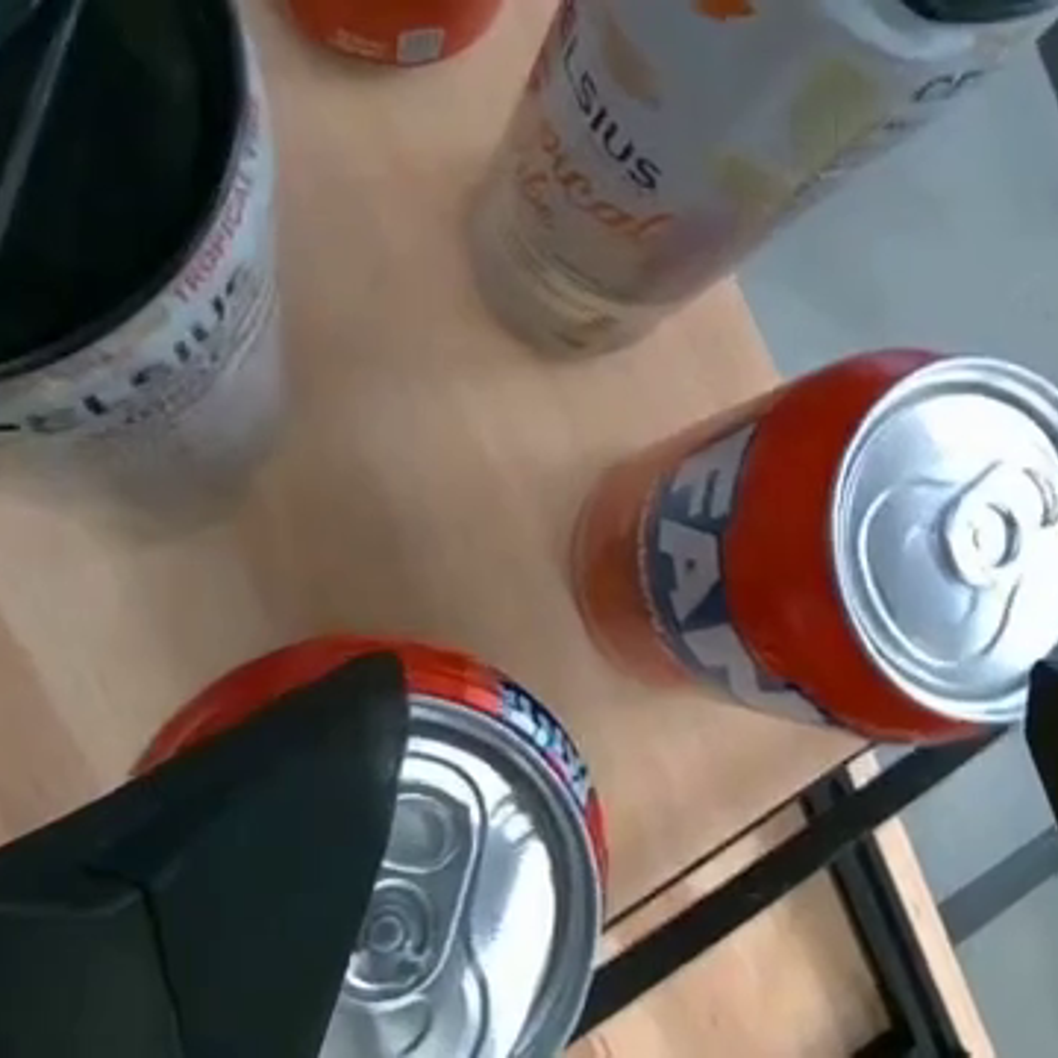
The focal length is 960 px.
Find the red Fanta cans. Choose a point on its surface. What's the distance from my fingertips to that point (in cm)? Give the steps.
Where the fingertips would meet: pixel (739, 691), depth ≈ 10.9 cm
Red Fanta cans: pixel (886, 559), depth ≈ 13.8 cm
Forward = object depth - fingertip depth = 13.8 - 10.9 = 2.9 cm
Right of the fingertips ≈ 2.4 cm
Down from the fingertips ≈ -1.4 cm
Distance = √(forward² + right² + down²) = √(2.9² + 2.4² + (-1.4)²) = 4.0 cm
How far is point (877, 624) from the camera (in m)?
0.137
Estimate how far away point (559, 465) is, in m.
0.246
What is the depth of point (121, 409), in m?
0.089
